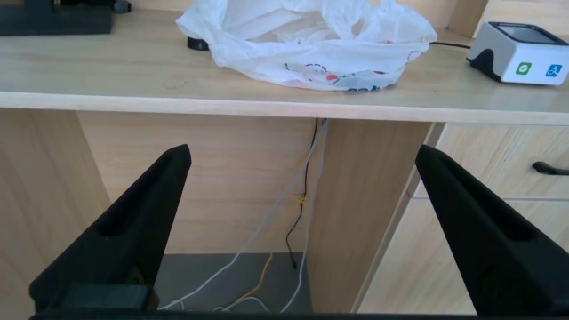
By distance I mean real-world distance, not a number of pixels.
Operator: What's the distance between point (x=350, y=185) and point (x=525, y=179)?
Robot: 32.1 cm
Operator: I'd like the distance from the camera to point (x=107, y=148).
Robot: 89.8 cm
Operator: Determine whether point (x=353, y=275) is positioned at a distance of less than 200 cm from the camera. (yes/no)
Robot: yes
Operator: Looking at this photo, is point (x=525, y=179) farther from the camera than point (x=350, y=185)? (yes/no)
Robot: no
